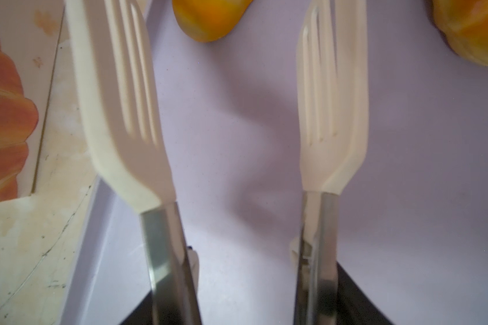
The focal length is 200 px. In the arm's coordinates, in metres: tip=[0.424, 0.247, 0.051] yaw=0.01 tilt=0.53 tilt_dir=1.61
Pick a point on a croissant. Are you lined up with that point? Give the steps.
Croissant: at (478, 5)
Spot straight below the gripper: (250, 232)
Error right in the image ≈ 0.123 m
Error up in the image ≈ 0.122 m
Image right, in the arm's axes = (cos(yaw), sin(yaw)) = (cos(0.01), sin(0.01)) = (1.000, 0.010)
Image up, in the arm's axes = (-sin(yaw), cos(yaw)) = (-0.010, 1.000)
Move = error right · image right + error up · image up = 0.123 · (1.000, 0.010) + 0.122 · (-0.010, 1.000) = (0.122, 0.123) m
Target = tip + move = (0.424, 0.247) + (0.122, 0.123) = (0.546, 0.370) m
Length of the move = √(0.122² + 0.123²) = 0.173 m
Lined up (within 0.02 m)? 0.173 ≥ 0.02, so no
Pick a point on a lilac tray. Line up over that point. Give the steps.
Lilac tray: at (432, 251)
Spot straight below the gripper: (250, 232)
Error right in the image ≈ 0.116 m
Error up in the image ≈ -0.010 m
Image right, in the arm's axes = (cos(yaw), sin(yaw)) = (cos(0.01), sin(0.01)) = (1.000, 0.010)
Image up, in the arm's axes = (-sin(yaw), cos(yaw)) = (-0.010, 1.000)
Move = error right · image right + error up · image up = 0.116 · (1.000, 0.010) + (-0.010) · (-0.010, 1.000) = (0.116, -0.009) m
Target = tip + move = (0.424, 0.247) + (0.116, -0.009) = (0.540, 0.238) m
Length of the move = √(0.116² + (-0.009)²) = 0.116 m
Already lined up (within 0.02 m)? 0.116 ≥ 0.02, so no
